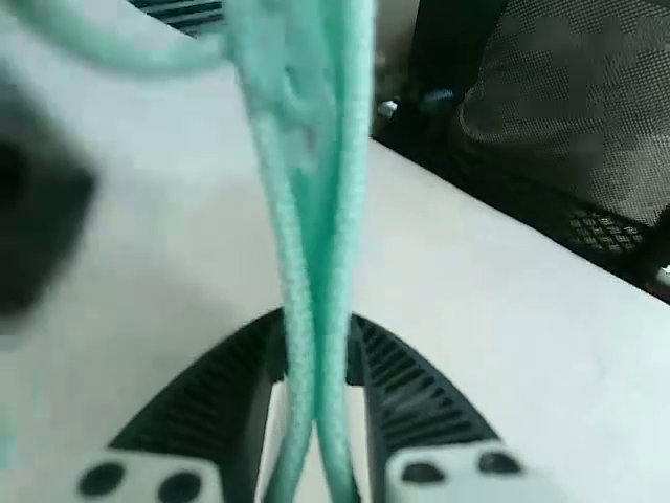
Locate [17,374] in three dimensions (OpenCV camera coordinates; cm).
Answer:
(-18.2, 7.5, 27.6)

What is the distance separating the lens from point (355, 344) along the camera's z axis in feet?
0.384

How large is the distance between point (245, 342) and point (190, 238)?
0.954 ft

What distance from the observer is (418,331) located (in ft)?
1.156

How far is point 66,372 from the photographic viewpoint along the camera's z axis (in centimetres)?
28.4

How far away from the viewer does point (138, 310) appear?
326mm

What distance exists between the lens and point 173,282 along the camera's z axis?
1.150 ft

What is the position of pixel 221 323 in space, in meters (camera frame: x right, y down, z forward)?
(-0.075, 0.054, 0.329)

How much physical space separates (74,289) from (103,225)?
70 mm

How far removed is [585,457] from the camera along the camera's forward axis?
0.300 meters

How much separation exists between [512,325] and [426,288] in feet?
0.232

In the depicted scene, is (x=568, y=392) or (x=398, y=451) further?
(x=568, y=392)

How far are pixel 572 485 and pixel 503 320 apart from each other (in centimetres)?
12.4

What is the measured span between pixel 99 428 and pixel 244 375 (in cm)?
20.8

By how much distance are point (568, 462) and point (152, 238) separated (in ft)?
1.095

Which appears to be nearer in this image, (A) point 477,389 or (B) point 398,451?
(B) point 398,451

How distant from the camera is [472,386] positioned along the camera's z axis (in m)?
0.324

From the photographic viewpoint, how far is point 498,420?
1.014 ft

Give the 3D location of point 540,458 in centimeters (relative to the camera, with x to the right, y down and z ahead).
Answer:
(13.0, 13.1, 29.5)

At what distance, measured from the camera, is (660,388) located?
13.75 inches

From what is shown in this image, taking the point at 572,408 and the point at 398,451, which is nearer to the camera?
the point at 398,451
